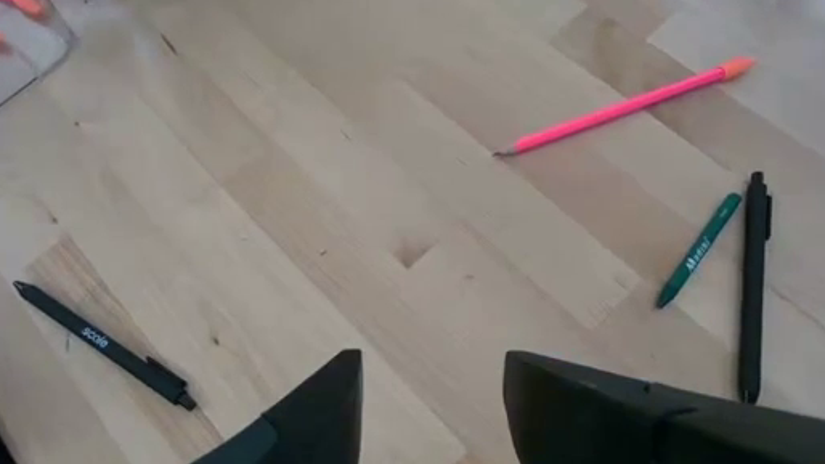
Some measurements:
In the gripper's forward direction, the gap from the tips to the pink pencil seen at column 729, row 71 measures 28 centimeters.
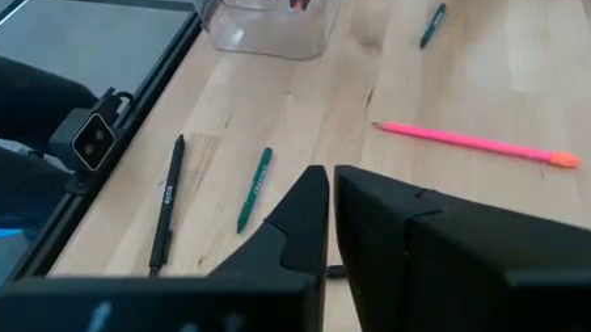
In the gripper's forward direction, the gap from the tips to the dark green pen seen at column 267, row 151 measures 28 centimeters.
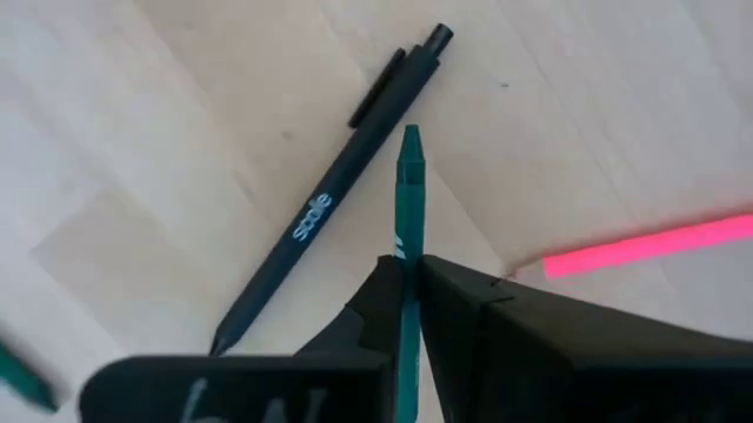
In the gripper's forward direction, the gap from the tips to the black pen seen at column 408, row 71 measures 4 centimeters.
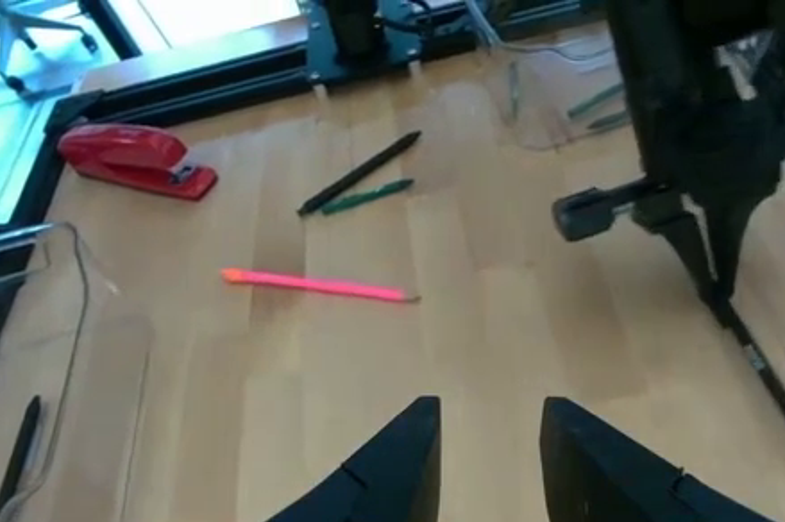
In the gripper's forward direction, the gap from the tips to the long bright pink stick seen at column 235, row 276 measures 39 centimeters.
